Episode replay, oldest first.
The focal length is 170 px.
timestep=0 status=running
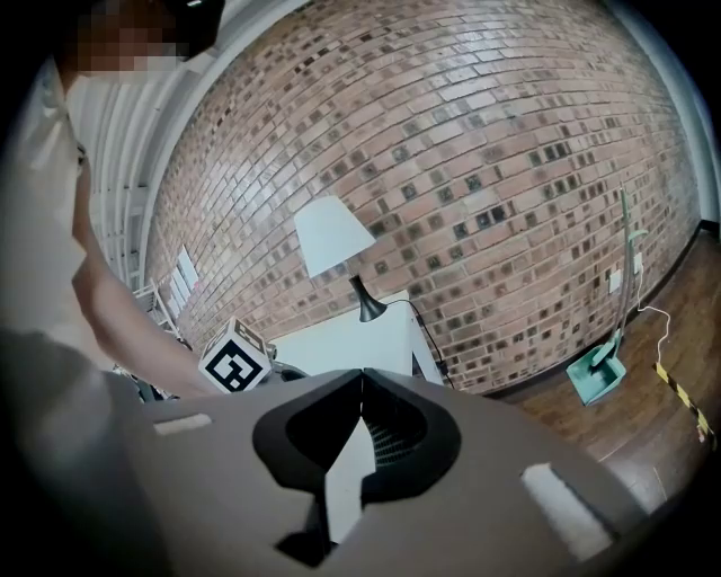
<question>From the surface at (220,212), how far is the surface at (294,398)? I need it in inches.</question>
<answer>~41.4 in</answer>
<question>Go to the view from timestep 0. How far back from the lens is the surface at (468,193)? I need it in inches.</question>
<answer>Somewhere near 17.1 in.</answer>
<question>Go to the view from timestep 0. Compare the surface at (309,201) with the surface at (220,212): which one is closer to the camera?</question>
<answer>The closer one is the surface at (309,201).</answer>
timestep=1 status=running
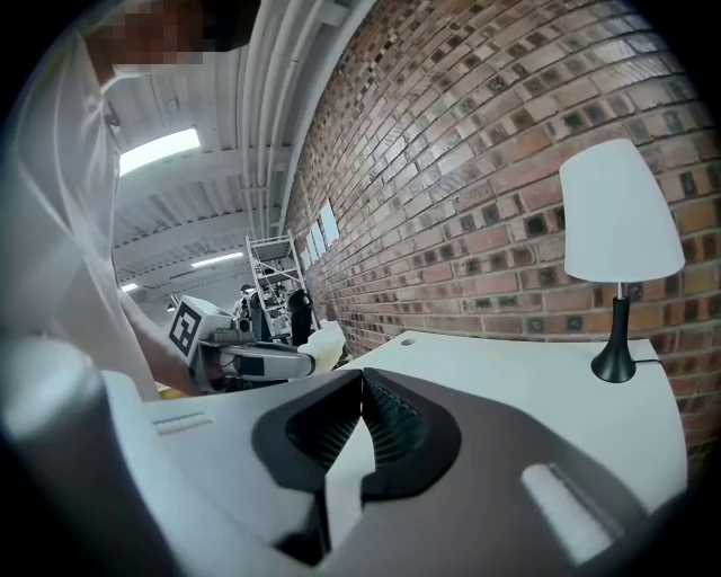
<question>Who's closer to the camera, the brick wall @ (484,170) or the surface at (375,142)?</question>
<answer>Looks like the brick wall @ (484,170).</answer>
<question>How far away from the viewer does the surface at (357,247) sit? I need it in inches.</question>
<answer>Somewhere near 37.4 in.</answer>
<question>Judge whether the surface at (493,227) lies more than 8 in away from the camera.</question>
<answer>Yes</answer>
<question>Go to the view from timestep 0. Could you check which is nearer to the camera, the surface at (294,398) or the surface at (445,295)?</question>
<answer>Should be the surface at (294,398).</answer>
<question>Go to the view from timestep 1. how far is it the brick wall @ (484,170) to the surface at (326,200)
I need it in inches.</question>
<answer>I'd say 41.2 in.</answer>
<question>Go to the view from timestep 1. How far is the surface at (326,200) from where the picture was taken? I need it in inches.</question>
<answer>It's about 45.0 in away.</answer>
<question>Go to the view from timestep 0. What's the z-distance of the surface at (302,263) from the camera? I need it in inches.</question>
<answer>26.3 in.</answer>
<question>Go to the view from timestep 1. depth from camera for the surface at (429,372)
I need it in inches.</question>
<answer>About 15.8 in from the camera.</answer>
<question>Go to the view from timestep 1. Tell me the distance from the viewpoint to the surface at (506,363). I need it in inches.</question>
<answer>Roughly 12.1 in.</answer>
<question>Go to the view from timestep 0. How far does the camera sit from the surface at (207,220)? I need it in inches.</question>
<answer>Close to 29.3 in.</answer>
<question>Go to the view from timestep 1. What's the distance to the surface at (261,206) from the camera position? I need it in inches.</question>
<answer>93.7 in.</answer>
